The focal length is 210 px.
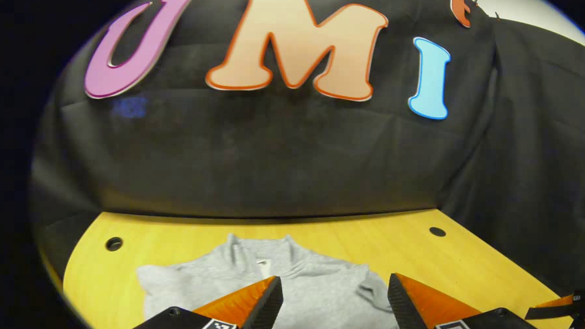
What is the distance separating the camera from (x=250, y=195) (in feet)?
1.346

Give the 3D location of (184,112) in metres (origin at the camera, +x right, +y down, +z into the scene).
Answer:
(-0.197, -0.108, 0.330)

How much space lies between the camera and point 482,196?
0.565 meters

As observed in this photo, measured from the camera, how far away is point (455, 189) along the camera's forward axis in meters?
0.560

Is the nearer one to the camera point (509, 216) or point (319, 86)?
point (319, 86)

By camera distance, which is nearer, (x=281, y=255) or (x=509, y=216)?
(x=281, y=255)

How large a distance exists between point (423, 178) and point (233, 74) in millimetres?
538

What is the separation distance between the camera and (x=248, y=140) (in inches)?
14.74

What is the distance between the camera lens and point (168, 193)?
14.71 inches

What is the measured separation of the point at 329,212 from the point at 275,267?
0.676 feet

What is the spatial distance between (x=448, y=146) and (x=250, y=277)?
24.31 inches

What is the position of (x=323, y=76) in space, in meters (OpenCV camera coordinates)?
(0.049, -0.189, 0.360)

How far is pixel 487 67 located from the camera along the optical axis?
0.418 metres

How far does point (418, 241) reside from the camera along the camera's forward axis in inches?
15.71

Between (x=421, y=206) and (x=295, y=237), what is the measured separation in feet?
1.315

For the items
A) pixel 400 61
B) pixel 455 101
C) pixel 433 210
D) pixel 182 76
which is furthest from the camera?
pixel 433 210

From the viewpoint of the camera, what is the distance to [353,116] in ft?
1.314
